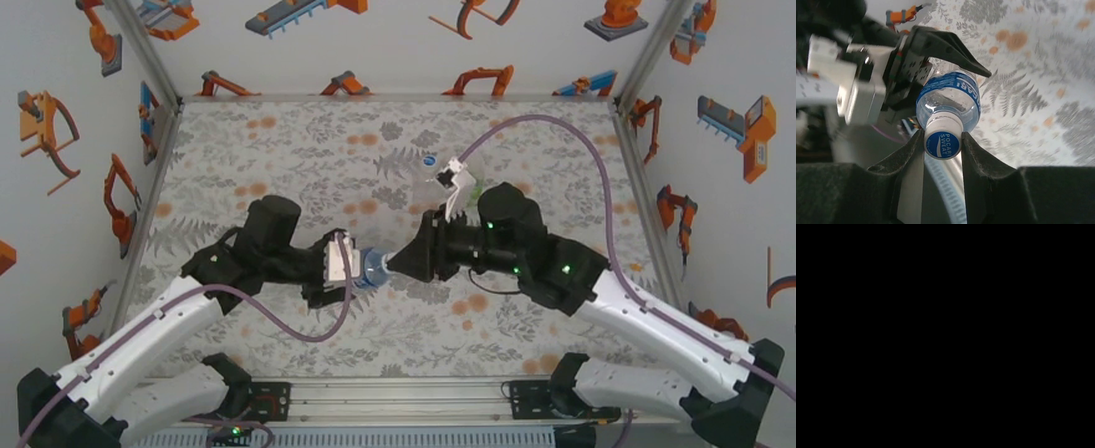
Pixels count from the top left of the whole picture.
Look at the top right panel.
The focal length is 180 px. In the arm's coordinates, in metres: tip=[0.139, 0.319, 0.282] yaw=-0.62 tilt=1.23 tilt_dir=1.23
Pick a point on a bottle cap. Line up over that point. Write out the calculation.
Bottle cap: at (941, 143)
Where the gripper would land: (944, 134)
Offset right in the image ≈ 0.010 m
Offset up in the image ≈ -0.009 m
Image right, in the arm's axes = (cos(yaw), sin(yaw)) = (cos(-0.62), sin(-0.62)) = (0.814, -0.581)
Image up, in the arm's axes = (-sin(yaw), cos(yaw)) = (0.581, 0.814)
Move = offset right * image right + offset up * image up = 0.010 * (0.814, -0.581) + (-0.009) * (0.581, 0.814) = (0.003, -0.013) m
Target = tip + move = (0.139, 0.319) + (0.003, -0.013) = (0.142, 0.306) m
Length of the move = sqrt(0.003^2 + (-0.013)^2) = 0.013 m
Lined up before the move (within 0.02 m)? 0.013 < 0.02, so yes
